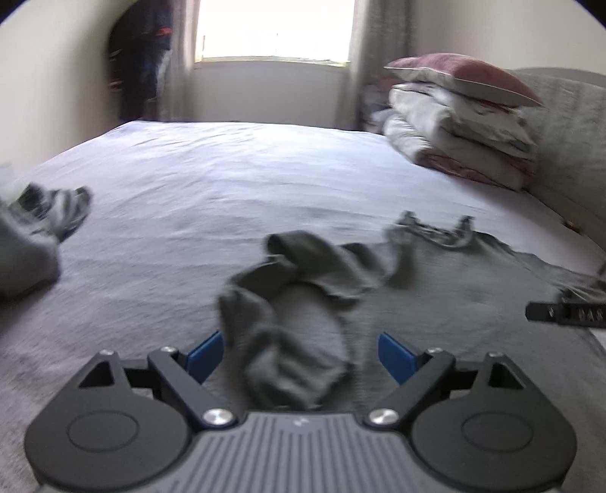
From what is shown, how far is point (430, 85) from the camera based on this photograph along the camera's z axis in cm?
85.2

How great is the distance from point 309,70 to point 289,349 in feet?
8.22

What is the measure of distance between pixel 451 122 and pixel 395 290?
0.76 m

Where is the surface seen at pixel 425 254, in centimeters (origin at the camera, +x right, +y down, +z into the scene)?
(16.6, -1.7, 35.2)

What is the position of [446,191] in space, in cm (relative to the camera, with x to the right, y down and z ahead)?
(37.5, -19.5, 64.3)

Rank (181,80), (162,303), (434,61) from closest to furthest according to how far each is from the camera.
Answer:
1. (162,303)
2. (434,61)
3. (181,80)

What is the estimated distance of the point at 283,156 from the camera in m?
0.74

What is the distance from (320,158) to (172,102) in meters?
1.92

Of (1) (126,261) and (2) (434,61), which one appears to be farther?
(2) (434,61)

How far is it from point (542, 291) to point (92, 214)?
2.349 feet

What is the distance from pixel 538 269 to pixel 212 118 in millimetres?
2541

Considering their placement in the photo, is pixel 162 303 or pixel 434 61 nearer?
pixel 162 303

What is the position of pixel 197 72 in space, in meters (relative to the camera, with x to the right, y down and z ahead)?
(-0.902, -1.698, 1.930)

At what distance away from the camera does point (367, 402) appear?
0.578 ft

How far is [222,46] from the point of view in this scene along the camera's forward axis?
6.221 ft

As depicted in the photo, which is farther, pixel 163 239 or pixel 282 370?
pixel 163 239

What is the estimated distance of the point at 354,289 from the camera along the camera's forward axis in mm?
273

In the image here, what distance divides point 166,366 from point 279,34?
2775mm

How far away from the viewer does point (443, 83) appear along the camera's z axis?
0.71 m

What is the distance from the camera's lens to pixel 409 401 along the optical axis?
0.211 ft

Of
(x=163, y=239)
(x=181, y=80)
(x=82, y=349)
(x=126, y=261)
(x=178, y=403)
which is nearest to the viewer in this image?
(x=178, y=403)

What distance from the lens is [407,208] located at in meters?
0.50

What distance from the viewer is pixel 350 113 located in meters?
2.10
